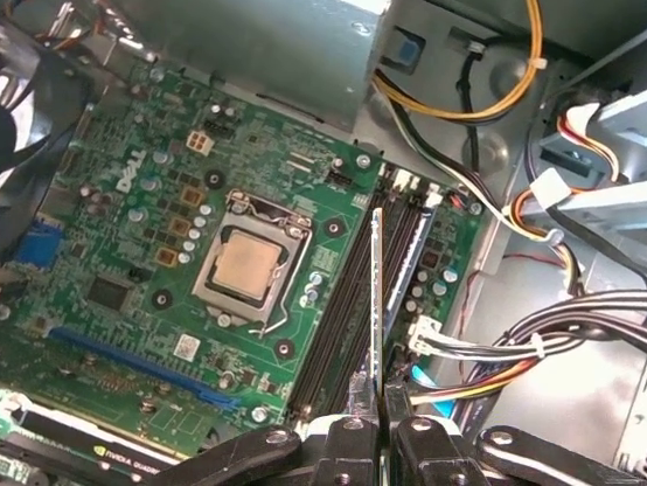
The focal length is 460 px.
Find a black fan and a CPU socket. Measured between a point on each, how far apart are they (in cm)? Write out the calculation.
Black fan: at (33, 95), depth ≈ 19.4 cm
CPU socket: at (262, 240), depth ≈ 26.6 cm
Difference across the image ≈ 10.6 cm
Depth difference = 26.6 - 19.4 = 7.2 cm
Distance = √(difference across the image² + depth difference²) = √(10.6² + 7.2²) = 12.8 cm
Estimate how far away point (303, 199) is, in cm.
27.4
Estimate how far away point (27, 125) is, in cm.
19.9
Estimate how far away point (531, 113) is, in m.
0.297
